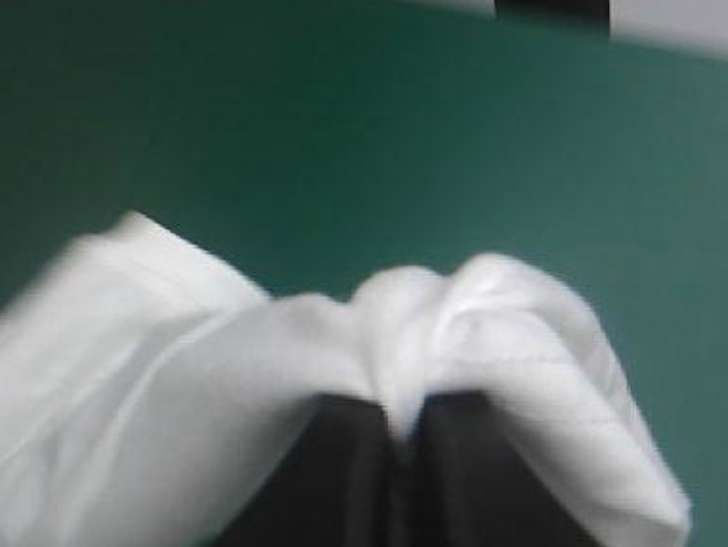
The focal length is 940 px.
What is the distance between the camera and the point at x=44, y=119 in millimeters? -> 602 millimetres
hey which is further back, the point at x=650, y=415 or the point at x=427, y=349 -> the point at x=650, y=415
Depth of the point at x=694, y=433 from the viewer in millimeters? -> 483 millimetres
